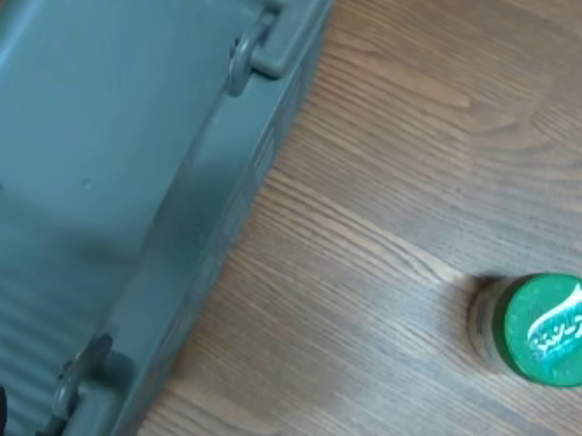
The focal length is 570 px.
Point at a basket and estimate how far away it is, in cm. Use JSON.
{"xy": [34, 46], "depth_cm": 44.4}
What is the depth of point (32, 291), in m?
0.409
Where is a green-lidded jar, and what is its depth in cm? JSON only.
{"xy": [540, 314], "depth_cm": 32.6}
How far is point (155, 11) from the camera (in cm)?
44.7
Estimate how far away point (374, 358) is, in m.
0.407
